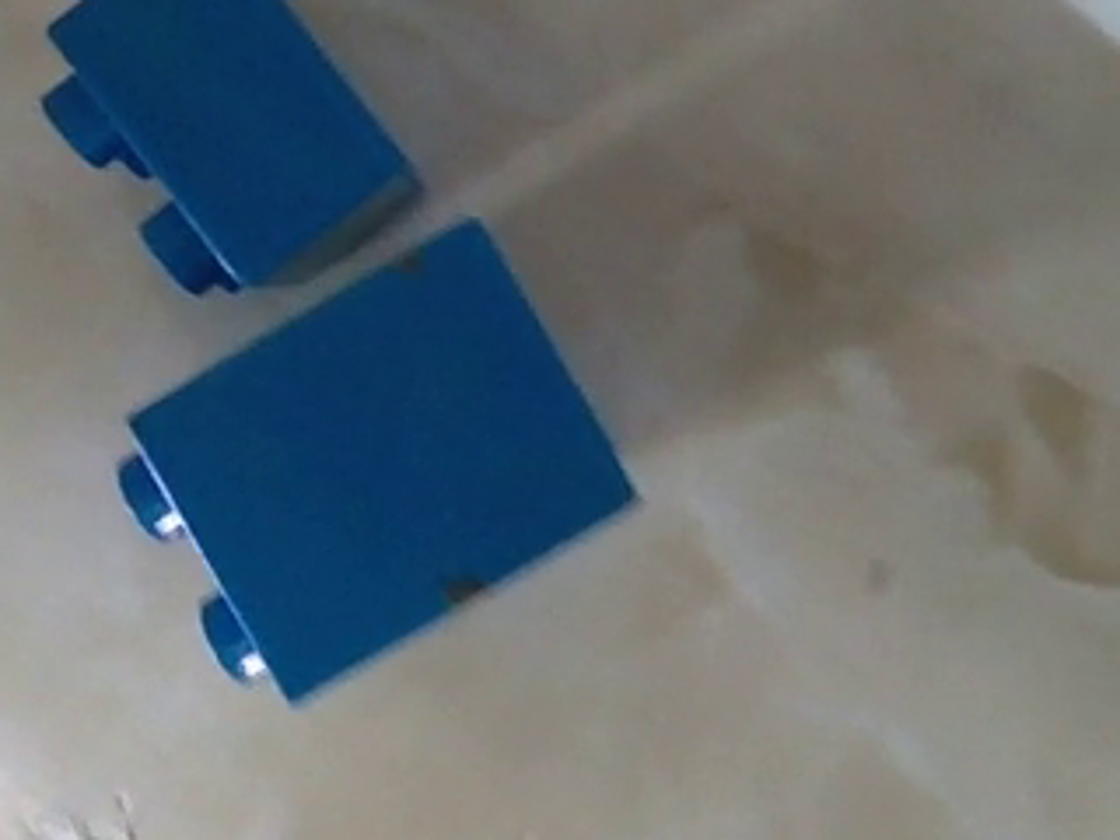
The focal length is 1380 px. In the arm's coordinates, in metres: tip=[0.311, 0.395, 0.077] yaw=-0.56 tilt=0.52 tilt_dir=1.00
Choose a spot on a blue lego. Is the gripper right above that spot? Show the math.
Blue lego: at (204, 92)
Spot straight below the gripper: (566, 573)
Error right in the image ≈ -0.035 m
Error up in the image ≈ 0.051 m
Image right, in the arm's axes = (cos(yaw), sin(yaw)) = (cos(-0.56), sin(-0.56)) = (0.847, -0.531)
Image up, in the arm's axes = (-sin(yaw), cos(yaw)) = (0.531, 0.847)
Move = error right · image right + error up · image up = -0.035 · (0.847, -0.531) + 0.051 · (0.531, 0.847) = (-0.003, 0.062) m
Goal = tip + move = (0.311, 0.395) + (-0.003, 0.062) = (0.308, 0.457) m
Length of the move = √((-0.003)² + 0.062²) = 0.062 m
Lined up (within 0.02 m)? 0.062 ≥ 0.02, so no
